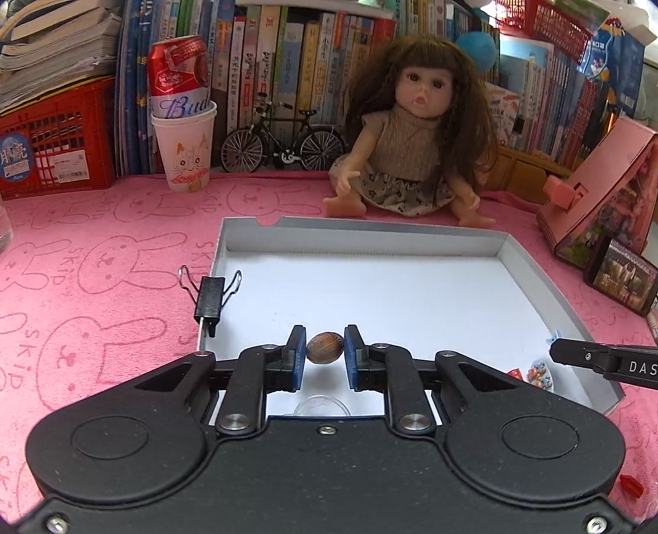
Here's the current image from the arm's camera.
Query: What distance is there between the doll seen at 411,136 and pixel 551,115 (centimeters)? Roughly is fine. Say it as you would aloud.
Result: forty centimetres
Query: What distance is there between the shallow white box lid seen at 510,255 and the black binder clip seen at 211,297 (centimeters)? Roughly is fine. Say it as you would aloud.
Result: thirty-one centimetres
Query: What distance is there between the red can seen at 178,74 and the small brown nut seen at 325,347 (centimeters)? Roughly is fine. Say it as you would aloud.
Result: twenty-nine centimetres
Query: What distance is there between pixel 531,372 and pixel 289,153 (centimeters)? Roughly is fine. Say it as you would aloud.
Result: thirty-eight centimetres
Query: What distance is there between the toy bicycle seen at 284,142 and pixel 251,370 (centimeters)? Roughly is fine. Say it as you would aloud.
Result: thirty-seven centimetres
